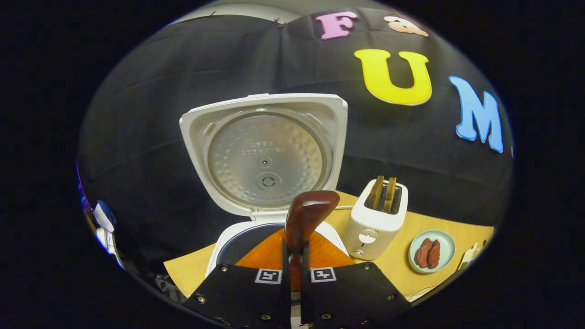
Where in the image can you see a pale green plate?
(447, 248)

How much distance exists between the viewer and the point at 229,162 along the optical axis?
205 millimetres

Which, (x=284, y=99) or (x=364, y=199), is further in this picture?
(x=364, y=199)

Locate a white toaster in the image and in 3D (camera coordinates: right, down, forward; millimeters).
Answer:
(377,219), at (168, 120, 241)

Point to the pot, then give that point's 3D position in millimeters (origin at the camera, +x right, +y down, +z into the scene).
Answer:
[247, 242], at (-89, 164, 235)

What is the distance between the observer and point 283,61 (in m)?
0.569

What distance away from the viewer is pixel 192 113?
0.151 m

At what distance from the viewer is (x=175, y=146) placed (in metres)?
0.691

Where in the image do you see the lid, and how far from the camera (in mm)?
(267, 155), 203 mm

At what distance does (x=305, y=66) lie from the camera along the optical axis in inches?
21.06

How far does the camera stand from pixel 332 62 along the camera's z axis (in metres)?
0.469

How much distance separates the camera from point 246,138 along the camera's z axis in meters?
0.188

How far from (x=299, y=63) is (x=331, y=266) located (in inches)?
31.25

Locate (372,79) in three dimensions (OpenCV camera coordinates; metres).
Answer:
(0.317, -0.401, 0.424)

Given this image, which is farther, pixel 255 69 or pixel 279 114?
pixel 255 69

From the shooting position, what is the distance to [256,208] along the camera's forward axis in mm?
256

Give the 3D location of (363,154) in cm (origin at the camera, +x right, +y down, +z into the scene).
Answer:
(28.9, -6.0, 56.1)

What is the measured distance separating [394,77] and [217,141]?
64.1 cm

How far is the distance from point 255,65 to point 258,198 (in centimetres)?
86.6

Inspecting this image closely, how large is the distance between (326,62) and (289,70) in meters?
0.190

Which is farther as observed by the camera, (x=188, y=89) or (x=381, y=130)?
(x=188, y=89)
